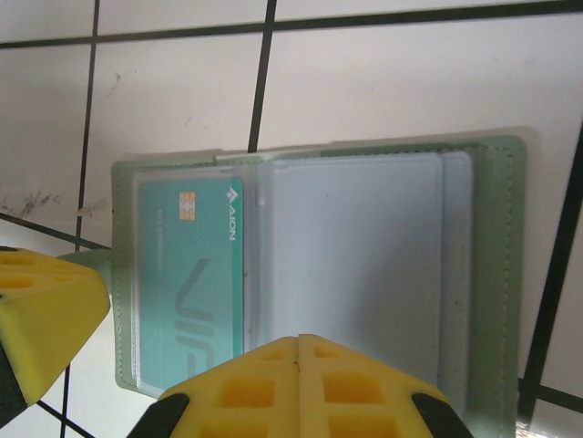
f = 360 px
Input: Judge whether pixel 173,270 lies more than 6cm away from the camera.
Output: Yep.
Input: From where this photo was taken, how far away is pixel 314,116? Reply in plain English.
Output: Looks like 12.3cm.
Input: Work out how far pixel 296,112 is from the camera's viewpoint. Reply in plain English.
Output: Close to 12.6cm.
Input: How far does pixel 294,157 lie from the point of view of this shot? Reply in plain English.
Output: 12.6cm, roughly.
